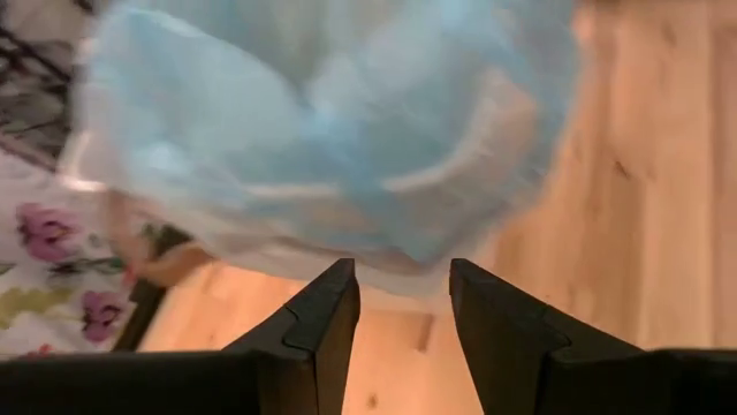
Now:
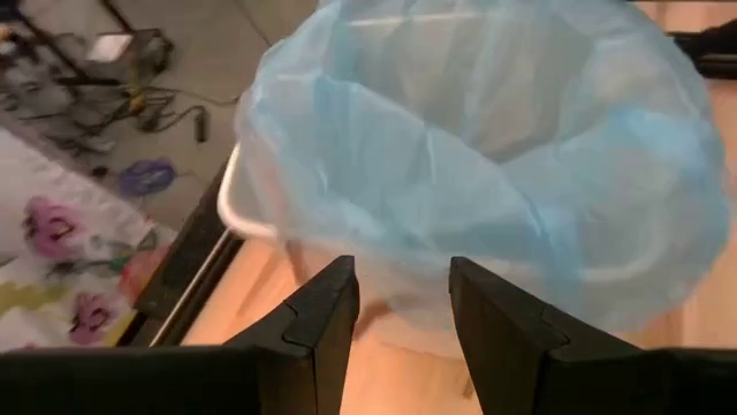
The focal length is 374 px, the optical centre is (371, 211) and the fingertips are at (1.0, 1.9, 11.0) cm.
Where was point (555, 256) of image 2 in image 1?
[352, 171]
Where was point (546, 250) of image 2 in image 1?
[342, 167]
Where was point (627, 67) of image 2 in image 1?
out of view
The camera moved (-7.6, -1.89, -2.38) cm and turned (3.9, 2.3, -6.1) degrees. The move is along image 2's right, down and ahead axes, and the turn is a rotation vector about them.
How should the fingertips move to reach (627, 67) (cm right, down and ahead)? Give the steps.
In image 1: out of view, so can't triangulate
Estimated depth ≈ 20.0 cm
Right of the camera ≈ 13.9 cm
Down from the camera ≈ -7.8 cm
From the fingertips = (right, down, depth) − fingertips = (13.9, -7.8, 20.0) − (1.0, 1.9, 11.0) = (12.9, -9.7, 9.0) cm
Between the fingers? no
